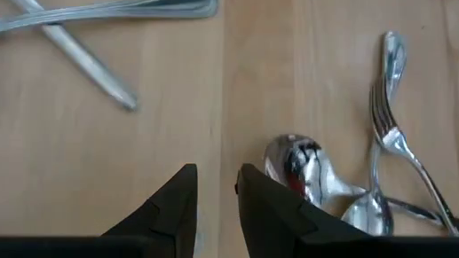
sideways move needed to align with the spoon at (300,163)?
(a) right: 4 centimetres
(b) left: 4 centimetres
(a)
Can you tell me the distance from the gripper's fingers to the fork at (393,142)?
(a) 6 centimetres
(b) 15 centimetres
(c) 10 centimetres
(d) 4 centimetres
(b)
